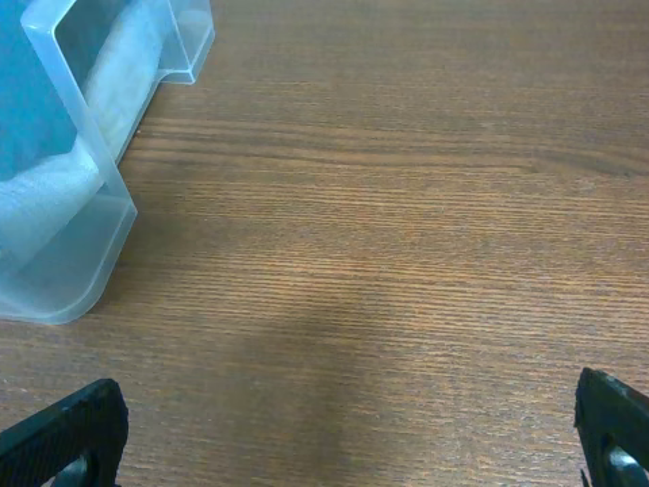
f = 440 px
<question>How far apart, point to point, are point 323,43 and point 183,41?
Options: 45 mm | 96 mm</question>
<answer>96 mm</answer>
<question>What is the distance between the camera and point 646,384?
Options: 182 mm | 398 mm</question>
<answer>182 mm</answer>
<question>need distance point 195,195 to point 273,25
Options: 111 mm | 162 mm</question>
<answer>162 mm</answer>
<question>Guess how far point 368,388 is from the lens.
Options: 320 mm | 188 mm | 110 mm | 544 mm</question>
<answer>188 mm</answer>
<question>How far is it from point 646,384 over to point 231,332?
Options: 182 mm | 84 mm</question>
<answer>182 mm</answer>
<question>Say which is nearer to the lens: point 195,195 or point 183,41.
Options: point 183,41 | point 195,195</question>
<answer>point 195,195</answer>
